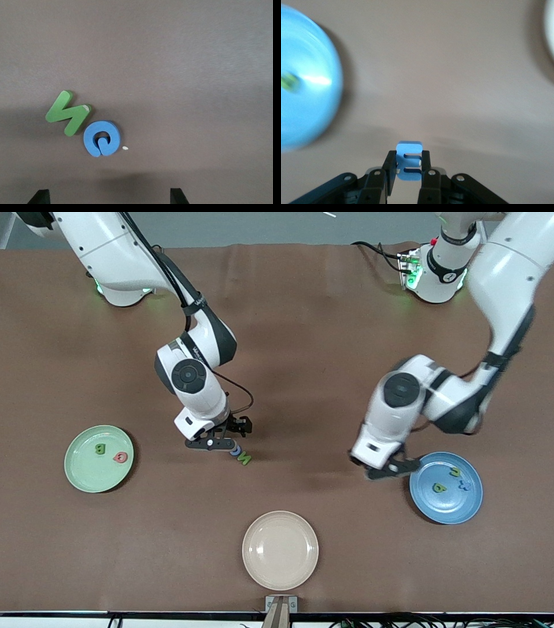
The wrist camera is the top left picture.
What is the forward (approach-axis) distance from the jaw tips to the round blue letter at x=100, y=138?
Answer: around 2.7 cm
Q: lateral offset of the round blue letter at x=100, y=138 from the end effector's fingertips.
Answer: left: 1.0 cm
